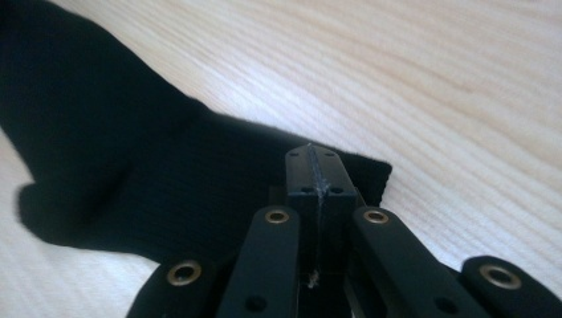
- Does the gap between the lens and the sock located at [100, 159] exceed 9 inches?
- No
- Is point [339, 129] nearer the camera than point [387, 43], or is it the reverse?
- The nearer one is point [339, 129].
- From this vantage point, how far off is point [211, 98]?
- Close to 6.2 inches.
